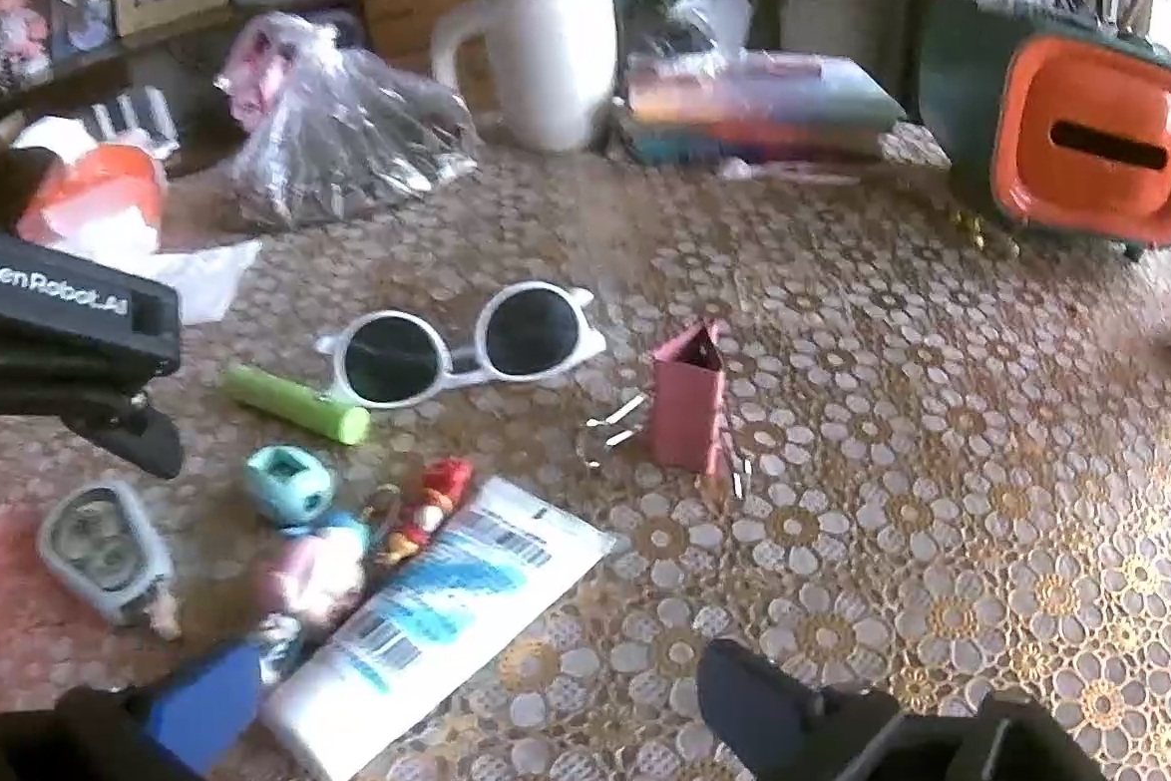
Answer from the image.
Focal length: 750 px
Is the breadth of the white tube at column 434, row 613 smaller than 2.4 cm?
no
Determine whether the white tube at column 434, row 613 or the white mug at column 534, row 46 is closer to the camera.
white tube
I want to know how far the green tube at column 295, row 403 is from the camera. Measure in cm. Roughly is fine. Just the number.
31
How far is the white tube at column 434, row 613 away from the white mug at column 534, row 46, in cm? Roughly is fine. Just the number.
40
